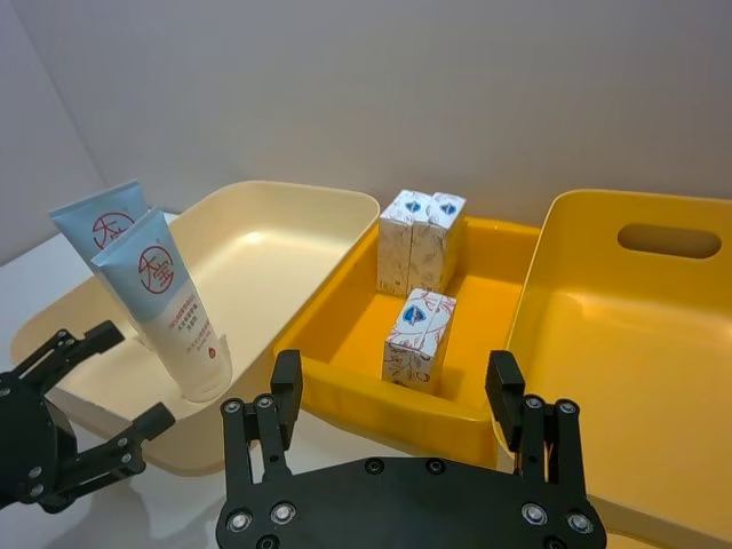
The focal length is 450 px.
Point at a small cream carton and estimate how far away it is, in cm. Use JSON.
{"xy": [415, 345], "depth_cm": 30.1}
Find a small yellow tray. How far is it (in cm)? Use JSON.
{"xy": [339, 332], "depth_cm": 43.8}
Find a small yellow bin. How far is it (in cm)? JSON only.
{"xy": [621, 331], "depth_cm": 42.2}
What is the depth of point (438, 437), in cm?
32.8
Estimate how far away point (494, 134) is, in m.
0.430
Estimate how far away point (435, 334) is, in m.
0.309
